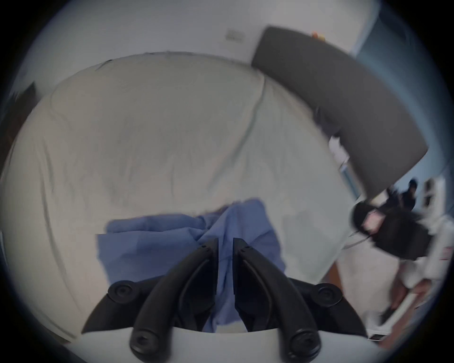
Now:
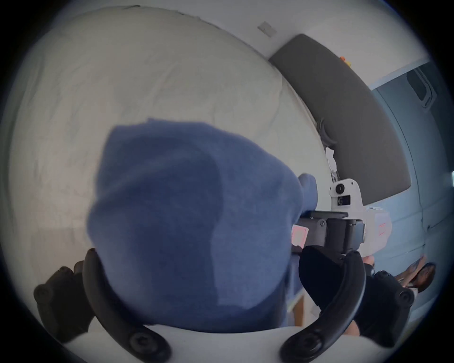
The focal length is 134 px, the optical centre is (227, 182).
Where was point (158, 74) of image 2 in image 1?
[124, 144]
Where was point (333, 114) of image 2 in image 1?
[327, 99]
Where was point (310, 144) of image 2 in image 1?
[302, 144]
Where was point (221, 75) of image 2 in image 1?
[181, 116]
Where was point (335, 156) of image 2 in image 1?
[343, 143]
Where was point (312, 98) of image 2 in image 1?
[303, 89]
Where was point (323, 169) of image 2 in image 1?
[324, 166]
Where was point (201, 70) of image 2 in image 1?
[161, 121]
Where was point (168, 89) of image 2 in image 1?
[132, 158]
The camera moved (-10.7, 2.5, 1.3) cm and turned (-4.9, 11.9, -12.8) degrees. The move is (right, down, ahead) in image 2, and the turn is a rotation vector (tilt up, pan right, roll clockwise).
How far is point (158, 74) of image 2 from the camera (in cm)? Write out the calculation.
Same point in image 1: (124, 144)
Lens distortion: too large to triangulate
Depth by eye ≈ 13.4 cm
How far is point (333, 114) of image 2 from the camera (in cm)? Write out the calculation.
Same point in image 1: (327, 99)
Lens distortion: too large to triangulate
Depth by eye ≈ 60.6 cm
